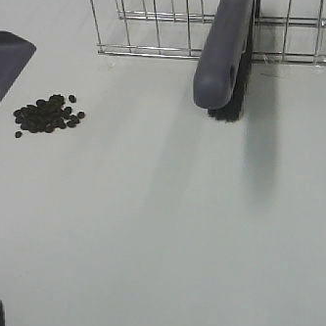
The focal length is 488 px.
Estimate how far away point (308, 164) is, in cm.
46.2
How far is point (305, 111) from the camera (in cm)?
51.1
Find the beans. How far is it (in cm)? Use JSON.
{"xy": [48, 114], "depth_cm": 51.8}
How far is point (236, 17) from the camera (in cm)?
38.2
